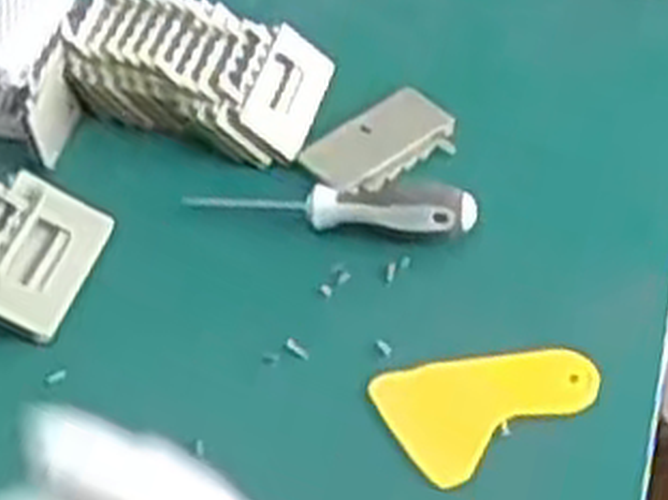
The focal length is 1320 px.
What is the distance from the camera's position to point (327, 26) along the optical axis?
2.602ft

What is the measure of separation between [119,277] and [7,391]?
0.08 meters

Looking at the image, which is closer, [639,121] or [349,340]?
[349,340]

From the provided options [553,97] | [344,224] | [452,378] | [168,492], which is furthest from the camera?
[553,97]

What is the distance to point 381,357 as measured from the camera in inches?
26.28

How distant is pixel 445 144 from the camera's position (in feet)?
2.48

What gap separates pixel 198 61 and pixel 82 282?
14.9cm

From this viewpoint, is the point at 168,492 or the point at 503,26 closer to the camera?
the point at 168,492

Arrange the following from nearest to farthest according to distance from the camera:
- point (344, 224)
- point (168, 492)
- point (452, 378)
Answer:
1. point (168, 492)
2. point (452, 378)
3. point (344, 224)

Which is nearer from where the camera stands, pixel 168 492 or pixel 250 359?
pixel 168 492

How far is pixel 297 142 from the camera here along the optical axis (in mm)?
756

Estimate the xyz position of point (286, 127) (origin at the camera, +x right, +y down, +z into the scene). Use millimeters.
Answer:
(-26, -68, 755)

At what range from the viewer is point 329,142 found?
75.9cm

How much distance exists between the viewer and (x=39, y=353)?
0.67m

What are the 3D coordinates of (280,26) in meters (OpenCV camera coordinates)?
(-0.031, -0.128, 0.784)

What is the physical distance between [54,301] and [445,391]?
8.10 inches

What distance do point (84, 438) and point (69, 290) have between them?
1.093 ft

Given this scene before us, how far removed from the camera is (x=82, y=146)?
2.529ft

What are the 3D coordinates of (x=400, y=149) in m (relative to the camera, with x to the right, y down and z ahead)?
(0.038, -0.057, 0.766)

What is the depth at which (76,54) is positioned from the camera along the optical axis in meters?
0.77

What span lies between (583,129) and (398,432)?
0.26 meters

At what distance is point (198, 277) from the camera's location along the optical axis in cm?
69.2

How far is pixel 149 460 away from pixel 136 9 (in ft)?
1.52
